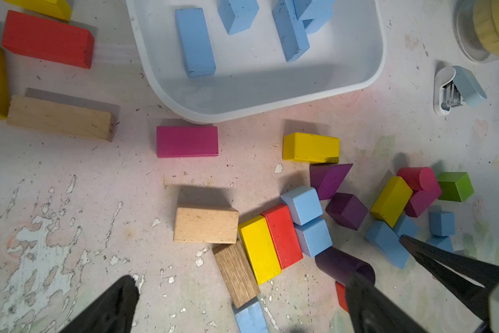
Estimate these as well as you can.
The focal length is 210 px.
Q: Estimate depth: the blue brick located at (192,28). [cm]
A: 21.8 centimetres.
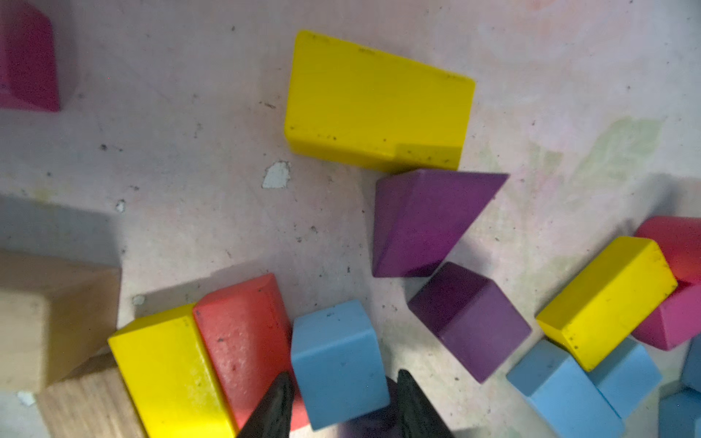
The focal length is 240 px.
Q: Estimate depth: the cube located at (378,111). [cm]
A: 7.4 centimetres.
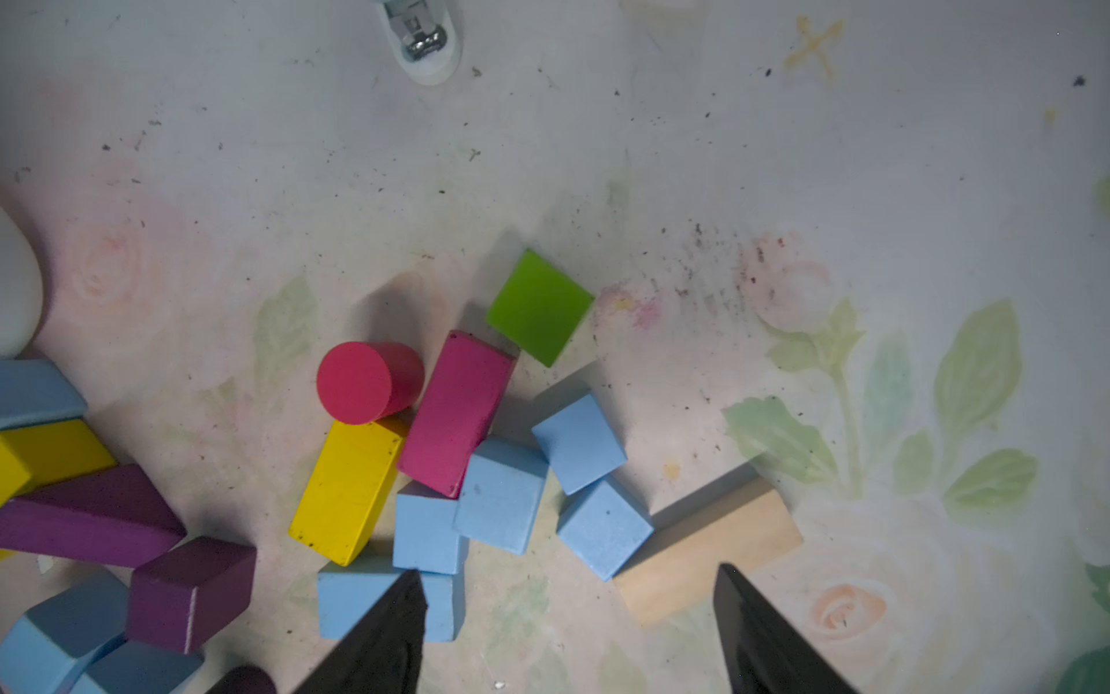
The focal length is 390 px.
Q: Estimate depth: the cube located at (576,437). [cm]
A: 15.8 centimetres.
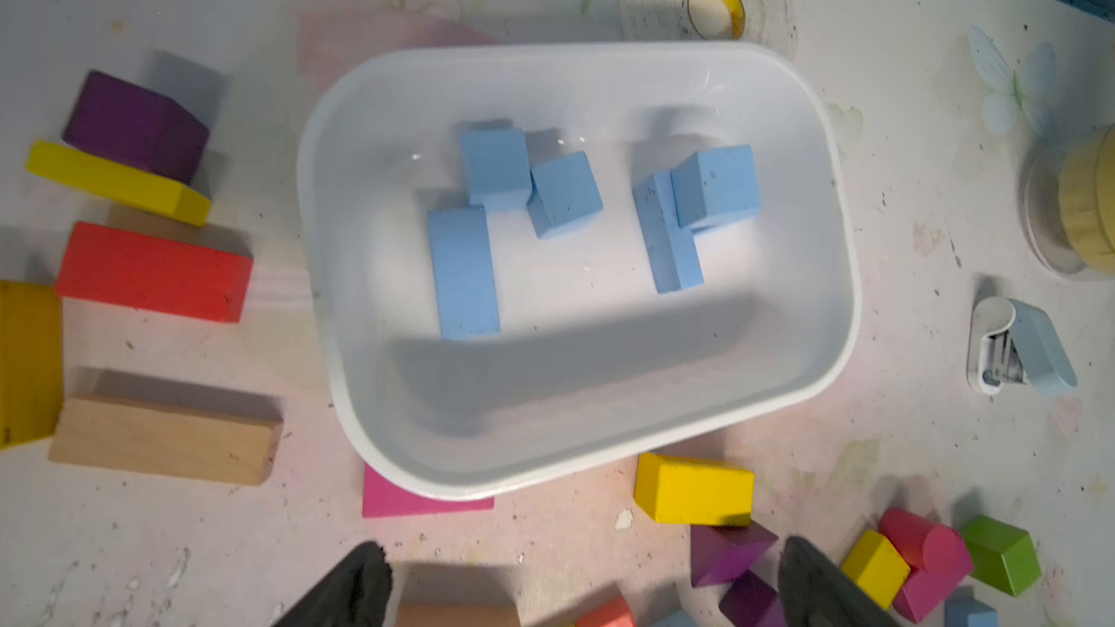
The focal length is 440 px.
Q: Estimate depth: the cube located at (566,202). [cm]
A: 22.0 centimetres.
